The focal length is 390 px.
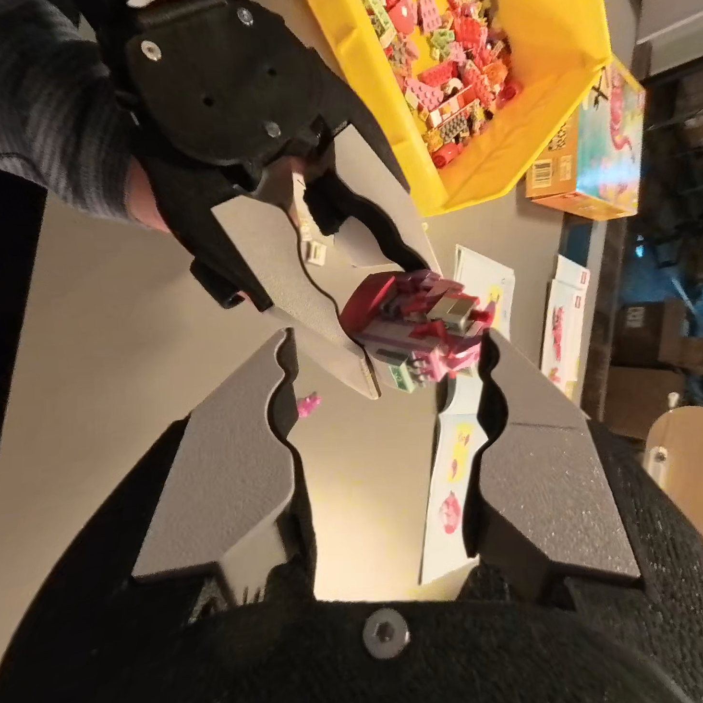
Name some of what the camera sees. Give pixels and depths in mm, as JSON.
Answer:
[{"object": "close brick model", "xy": [419, 327], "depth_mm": 161}]

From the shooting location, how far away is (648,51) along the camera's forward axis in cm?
269.8

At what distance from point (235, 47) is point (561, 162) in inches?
17.90

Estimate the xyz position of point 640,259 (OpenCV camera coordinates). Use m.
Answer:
(2.364, -0.739, 2.933)

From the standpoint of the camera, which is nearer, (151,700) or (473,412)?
(151,700)

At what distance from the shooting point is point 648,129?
2.791 metres

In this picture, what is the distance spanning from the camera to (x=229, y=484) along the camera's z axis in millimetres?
77

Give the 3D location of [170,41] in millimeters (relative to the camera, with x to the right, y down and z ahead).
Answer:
(-60, -106, 144)

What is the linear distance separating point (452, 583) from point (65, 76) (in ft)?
1.805

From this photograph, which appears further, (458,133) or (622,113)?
(622,113)

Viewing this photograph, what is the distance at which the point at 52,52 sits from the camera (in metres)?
0.171

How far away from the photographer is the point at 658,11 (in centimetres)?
249.0

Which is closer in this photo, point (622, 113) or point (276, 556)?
point (276, 556)

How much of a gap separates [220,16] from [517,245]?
0.449m

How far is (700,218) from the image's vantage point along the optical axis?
3.201m

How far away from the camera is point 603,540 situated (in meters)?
0.060

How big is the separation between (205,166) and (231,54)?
0.141ft

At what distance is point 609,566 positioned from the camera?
2.20 inches
